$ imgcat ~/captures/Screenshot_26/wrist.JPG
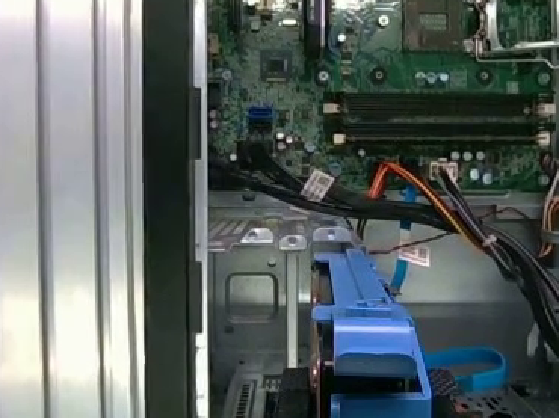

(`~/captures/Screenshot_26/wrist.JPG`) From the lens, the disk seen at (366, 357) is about 13 centimetres away.
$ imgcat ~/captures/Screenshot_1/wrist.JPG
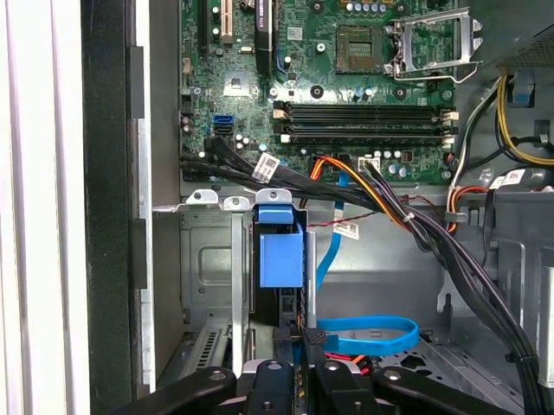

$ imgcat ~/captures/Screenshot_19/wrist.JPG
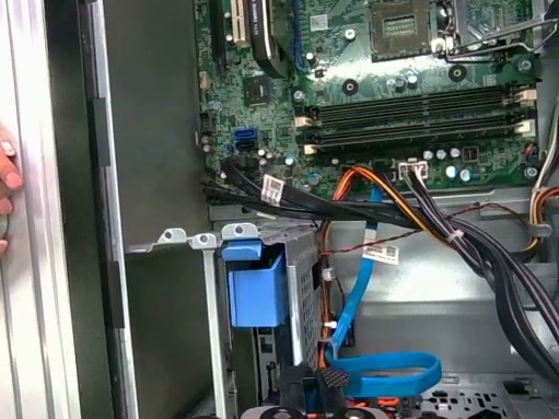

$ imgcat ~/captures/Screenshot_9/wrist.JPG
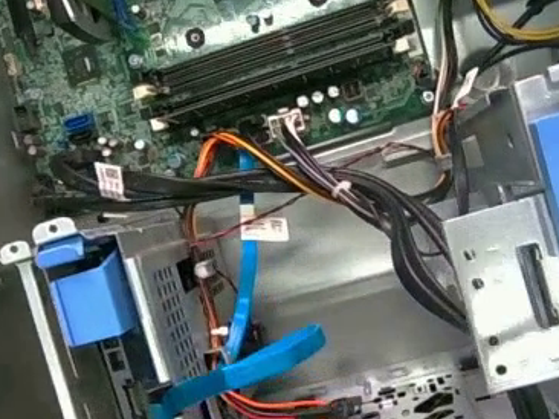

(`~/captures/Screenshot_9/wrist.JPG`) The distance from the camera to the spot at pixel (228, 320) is 32 centimetres.
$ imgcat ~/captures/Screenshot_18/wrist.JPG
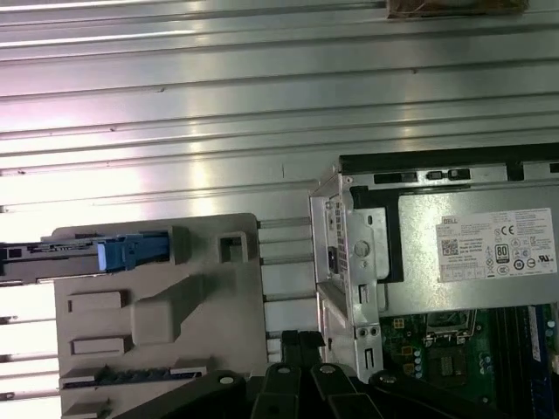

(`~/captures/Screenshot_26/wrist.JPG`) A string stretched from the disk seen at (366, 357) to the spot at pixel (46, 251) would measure 37 centimetres.
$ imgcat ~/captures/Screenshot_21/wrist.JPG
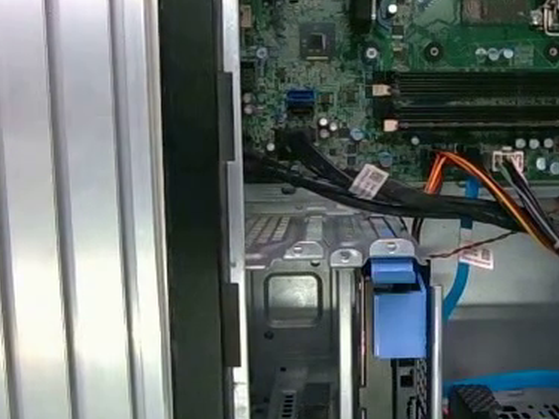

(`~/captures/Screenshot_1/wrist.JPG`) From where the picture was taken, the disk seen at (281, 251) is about 17 centimetres away.
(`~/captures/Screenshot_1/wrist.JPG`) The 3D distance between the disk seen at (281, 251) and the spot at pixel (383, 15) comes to 26 centimetres.
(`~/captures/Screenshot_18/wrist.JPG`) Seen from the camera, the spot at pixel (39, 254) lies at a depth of 22 centimetres.
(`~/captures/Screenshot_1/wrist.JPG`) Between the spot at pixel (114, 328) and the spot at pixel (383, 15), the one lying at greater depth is the spot at pixel (383, 15).
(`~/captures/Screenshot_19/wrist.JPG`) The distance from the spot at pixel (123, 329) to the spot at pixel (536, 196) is 26 centimetres.
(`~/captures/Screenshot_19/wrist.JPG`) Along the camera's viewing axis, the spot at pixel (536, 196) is 28 centimetres out.
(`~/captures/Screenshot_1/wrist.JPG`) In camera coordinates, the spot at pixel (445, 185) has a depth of 32 centimetres.
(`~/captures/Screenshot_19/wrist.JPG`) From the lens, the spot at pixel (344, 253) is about 34 centimetres away.
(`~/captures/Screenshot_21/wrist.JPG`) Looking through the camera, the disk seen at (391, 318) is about 23 centimetres away.
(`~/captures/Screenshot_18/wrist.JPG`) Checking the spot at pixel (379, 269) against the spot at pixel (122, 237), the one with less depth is the spot at pixel (379, 269).
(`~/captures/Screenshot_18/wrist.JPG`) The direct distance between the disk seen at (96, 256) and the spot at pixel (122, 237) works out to 3 centimetres.
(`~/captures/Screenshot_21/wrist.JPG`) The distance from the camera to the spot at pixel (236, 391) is 23 centimetres.
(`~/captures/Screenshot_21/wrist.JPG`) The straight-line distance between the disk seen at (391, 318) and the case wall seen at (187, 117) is 11 centimetres.
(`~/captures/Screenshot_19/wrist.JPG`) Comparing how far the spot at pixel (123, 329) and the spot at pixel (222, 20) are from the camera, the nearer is the spot at pixel (123, 329).
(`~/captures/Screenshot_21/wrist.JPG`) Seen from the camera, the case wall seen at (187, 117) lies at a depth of 21 centimetres.
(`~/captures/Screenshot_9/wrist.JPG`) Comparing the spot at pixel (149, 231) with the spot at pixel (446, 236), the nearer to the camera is the spot at pixel (446, 236).
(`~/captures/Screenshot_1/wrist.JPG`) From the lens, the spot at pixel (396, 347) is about 16 centimetres away.
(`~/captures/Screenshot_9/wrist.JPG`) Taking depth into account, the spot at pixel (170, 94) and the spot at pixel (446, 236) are 21 centimetres apart.
